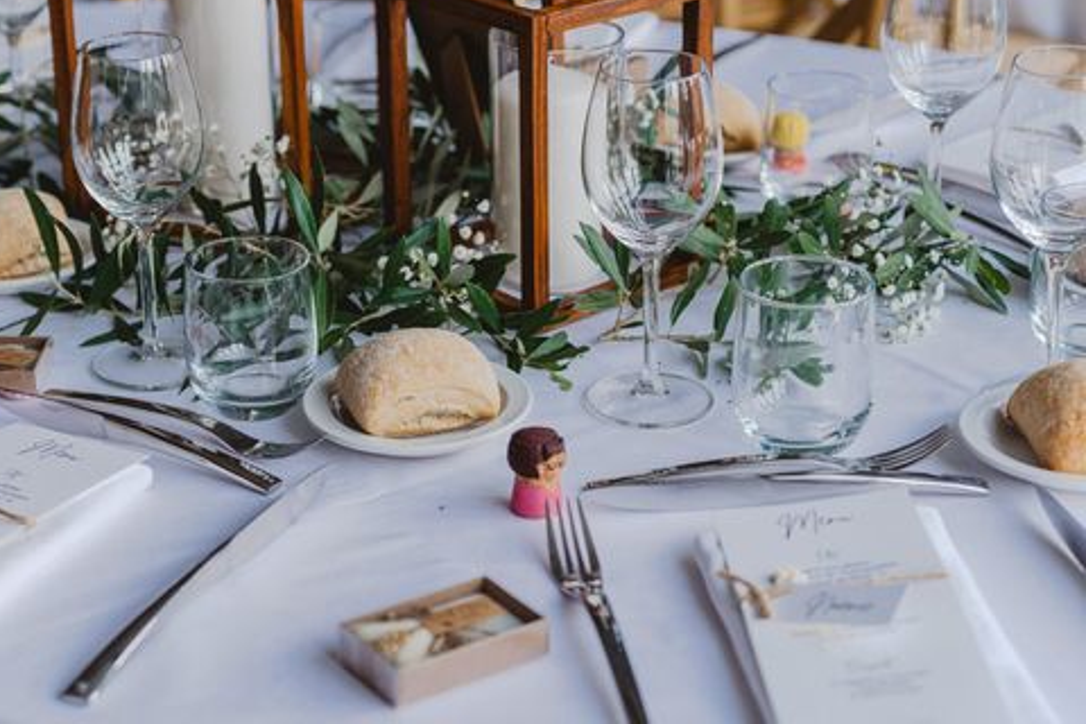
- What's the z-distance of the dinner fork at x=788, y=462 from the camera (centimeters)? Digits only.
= 145.9
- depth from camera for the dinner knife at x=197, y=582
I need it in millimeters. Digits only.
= 1384
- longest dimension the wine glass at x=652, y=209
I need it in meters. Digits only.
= 0.196
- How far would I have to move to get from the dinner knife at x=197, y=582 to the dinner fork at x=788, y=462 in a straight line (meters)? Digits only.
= 0.303
